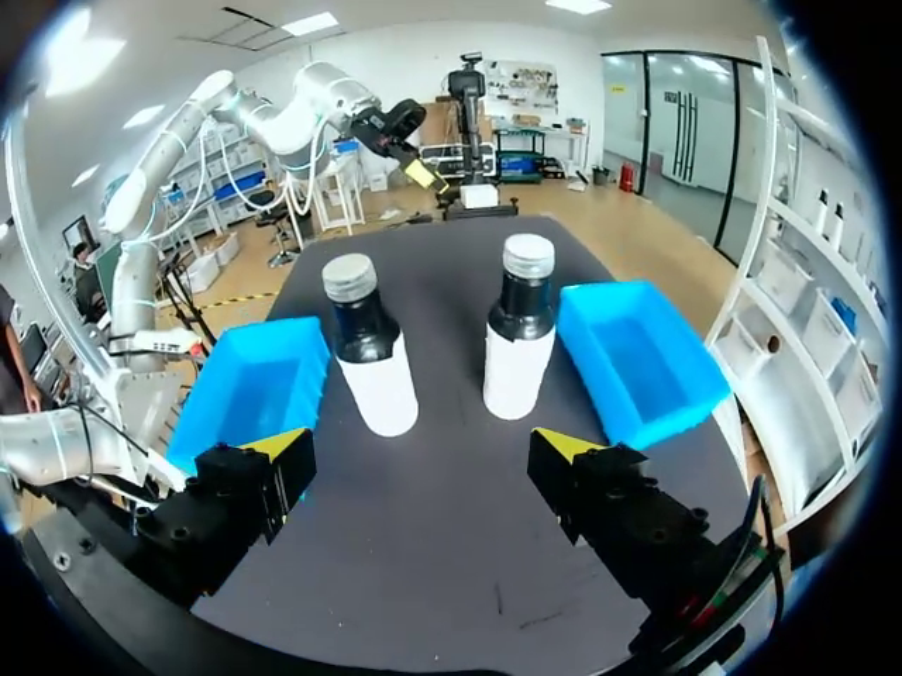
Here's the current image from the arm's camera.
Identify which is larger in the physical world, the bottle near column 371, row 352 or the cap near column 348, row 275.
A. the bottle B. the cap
A.

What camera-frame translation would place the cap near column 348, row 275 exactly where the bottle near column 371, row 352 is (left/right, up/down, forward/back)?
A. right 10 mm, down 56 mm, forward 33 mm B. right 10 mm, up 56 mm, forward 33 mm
A.

